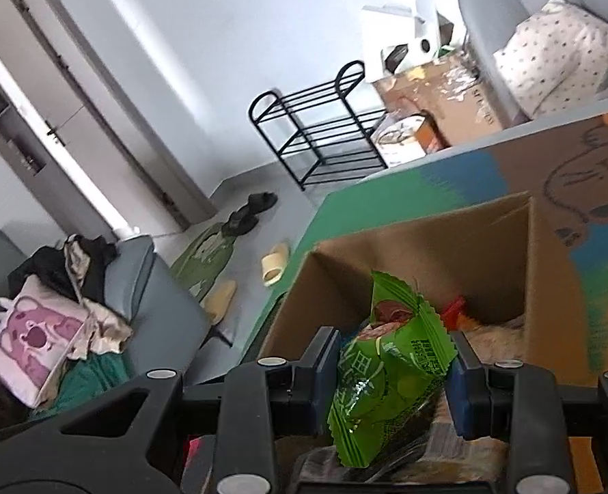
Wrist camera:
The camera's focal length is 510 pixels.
Checking the green snack packet @ <387, 368> against the black shoe rack @ <318, 130>, the farther from the camera turns out to be the black shoe rack.
Checking pixel <291, 213> against the open cardboard box @ <489, 240>, the farther from the camera turns out to be pixel <291, 213>.
Checking pixel <330, 220> against pixel <122, 174>, the farther from the camera turns out to be pixel <122, 174>.
Checking pixel <464, 128> against pixel <303, 374>, the farther from the camera turns out to be pixel <464, 128>.
Judging by eye, pixel <55, 66> is 2.59 meters from the camera.
From where the picture was taken, pixel <249, 131> is about 2.72 meters away.
The segment joining the green snack packet @ <387, 368> and the black shoe rack @ <318, 130> has a length of 2.41 meters.
